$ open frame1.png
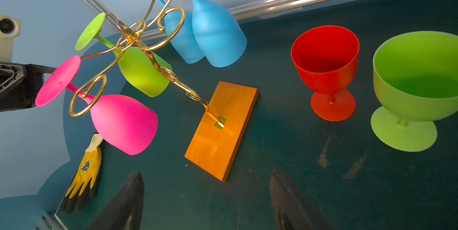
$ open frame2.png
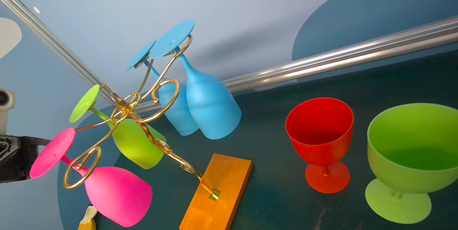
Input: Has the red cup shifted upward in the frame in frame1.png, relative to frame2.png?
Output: yes
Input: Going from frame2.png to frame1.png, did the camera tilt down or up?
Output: down
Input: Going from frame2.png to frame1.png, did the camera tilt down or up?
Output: down
